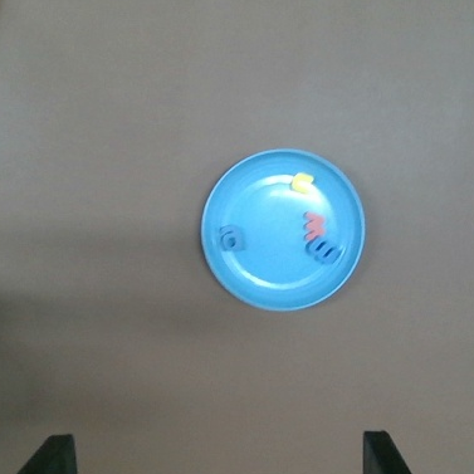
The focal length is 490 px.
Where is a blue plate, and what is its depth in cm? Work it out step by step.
Location: (263, 281)
Edges: (200, 230), (365, 230)
Span in the image = 365 - 200 = 165 px
Real span: about 20.1 cm
Distance from the camera = focal length * real span / span in the image = 490 * 20.1 / 165 = 59.7 cm
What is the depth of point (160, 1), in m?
0.576
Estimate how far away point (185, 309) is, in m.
0.636
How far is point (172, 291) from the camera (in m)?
0.633
